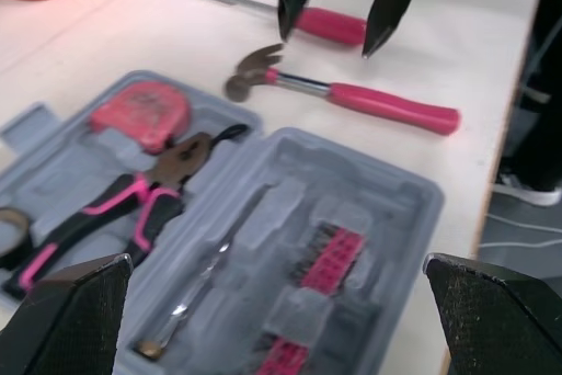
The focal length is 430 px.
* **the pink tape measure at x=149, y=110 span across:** 0.061 m
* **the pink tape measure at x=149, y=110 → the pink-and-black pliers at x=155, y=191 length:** 0.075 m
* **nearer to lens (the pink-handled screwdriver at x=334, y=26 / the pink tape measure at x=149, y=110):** the pink tape measure
